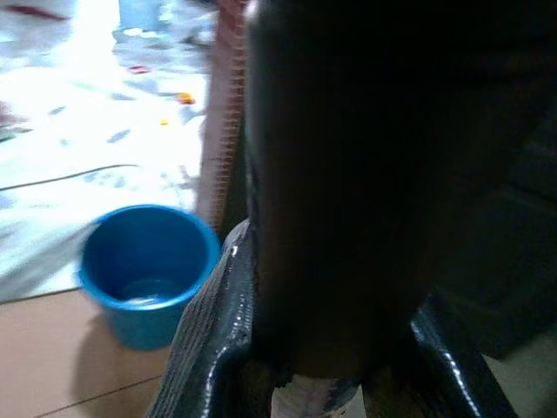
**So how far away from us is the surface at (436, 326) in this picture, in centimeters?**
~6 cm

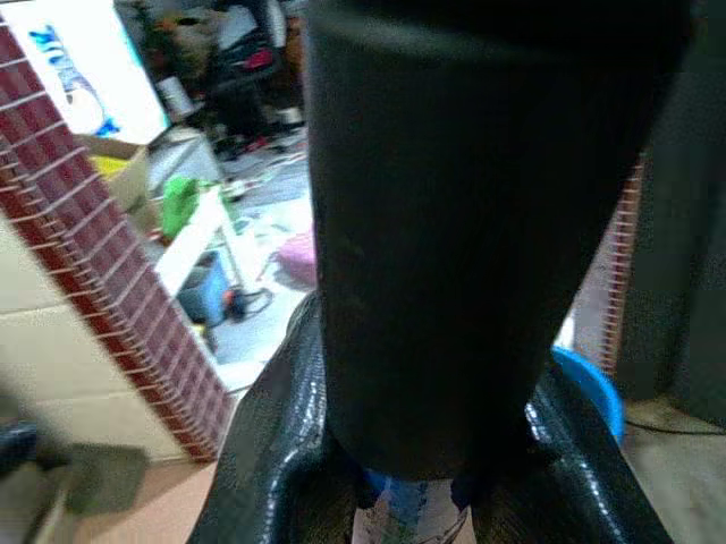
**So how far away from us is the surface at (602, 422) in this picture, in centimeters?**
~6 cm

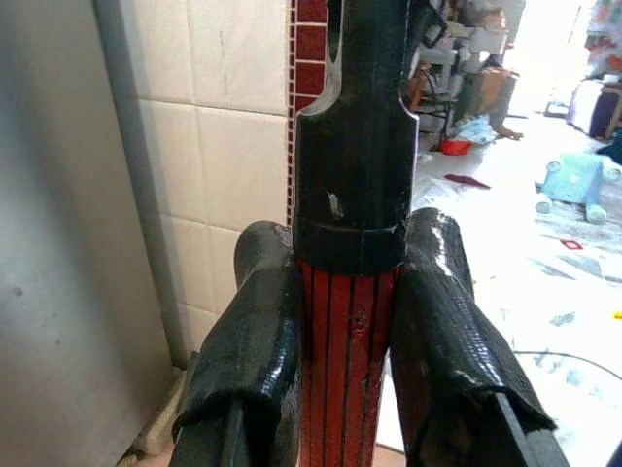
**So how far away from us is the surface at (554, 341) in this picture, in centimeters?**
~122 cm

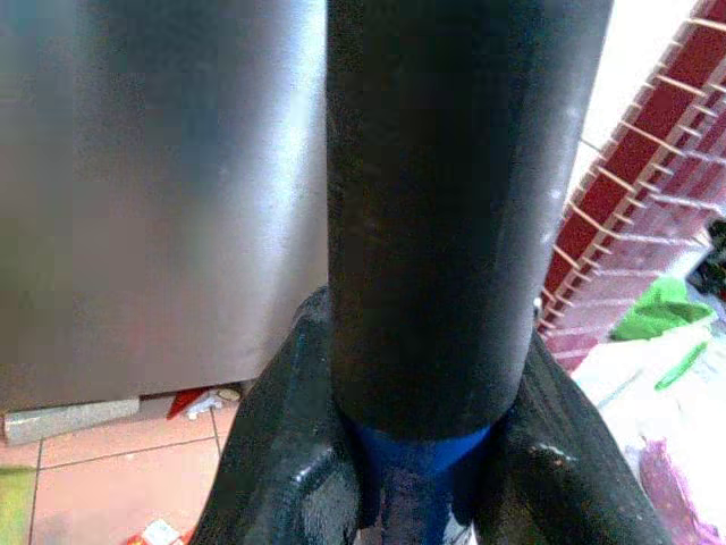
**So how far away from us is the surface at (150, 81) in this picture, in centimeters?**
~52 cm

